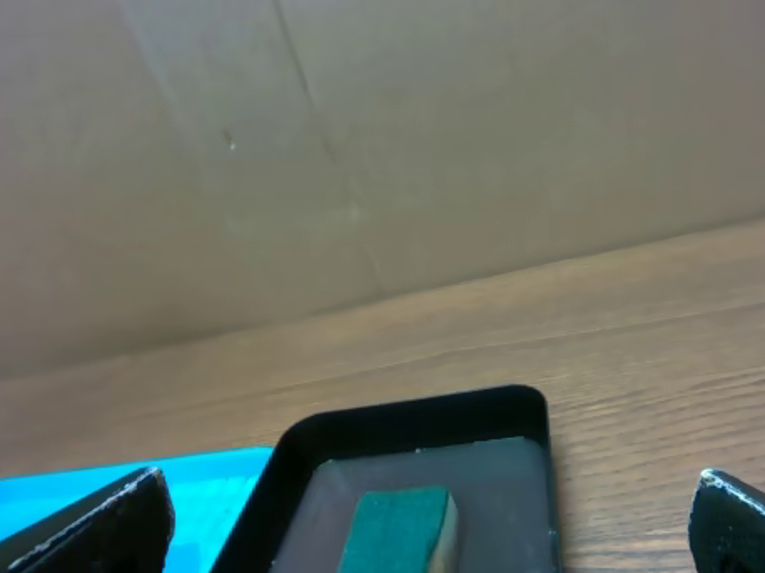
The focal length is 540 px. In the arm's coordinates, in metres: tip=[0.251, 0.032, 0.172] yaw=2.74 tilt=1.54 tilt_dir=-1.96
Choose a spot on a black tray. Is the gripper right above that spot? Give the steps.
Black tray: pixel (374, 433)
Spot straight below the gripper: below the image
Offset right in the image ≈ -0.090 m
Offset up in the image ≈ 0.238 m
Image right, in the arm's axes = (cos(yaw), sin(yaw)) = (cos(2.74), sin(2.74)) = (-0.920, 0.391)
Image up, in the arm's axes = (-sin(yaw), cos(yaw)) = (-0.391, -0.920)
Move = offset right × image right + offset up × image up = -0.090 × (-0.920, 0.391) + 0.238 × (-0.391, -0.920) = (-0.010, -0.254) m
Target = tip + move = (0.251, 0.032) + (-0.010, -0.254) = (0.241, -0.222) m
Distance to move = √((-0.010)² + (-0.254)²) = 0.254 m
Lined up (within 0.02 m)? 0.254 ≥ 0.02, so no
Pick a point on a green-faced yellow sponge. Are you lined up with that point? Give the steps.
Green-faced yellow sponge: pixel (396, 562)
Spot straight below the gripper: below the image
Offset right in the image ≈ -0.061 m
Offset up in the image ≈ 0.113 m
Image right, in the arm's axes = (cos(yaw), sin(yaw)) = (cos(2.74), sin(2.74)) = (-0.920, 0.391)
Image up, in the arm's axes = (-sin(yaw), cos(yaw)) = (-0.391, -0.920)
Move = offset right × image right + offset up × image up = -0.061 × (-0.920, 0.391) + 0.113 × (-0.391, -0.920) = (0.012, -0.128) m
Target = tip + move = (0.251, 0.032) + (0.012, -0.128) = (0.263, -0.096) m
Distance to move = √(0.012² + (-0.128)²) = 0.129 m
Lined up (within 0.02 m)? 0.129 ≥ 0.02, so no
